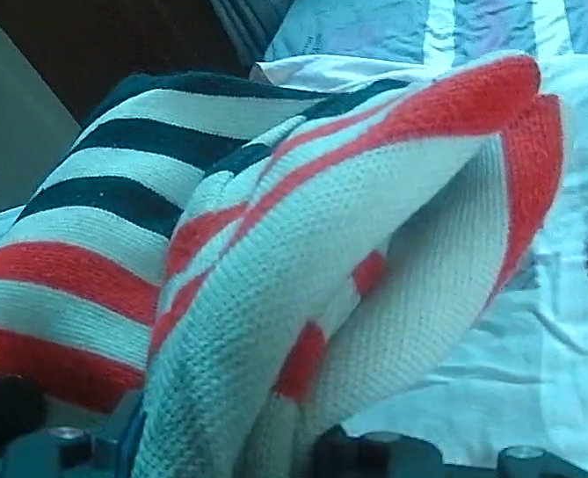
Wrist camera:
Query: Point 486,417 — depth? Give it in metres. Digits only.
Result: 0.24
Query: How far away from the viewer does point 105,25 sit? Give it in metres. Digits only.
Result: 2.05
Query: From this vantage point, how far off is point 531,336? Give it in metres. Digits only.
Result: 0.25
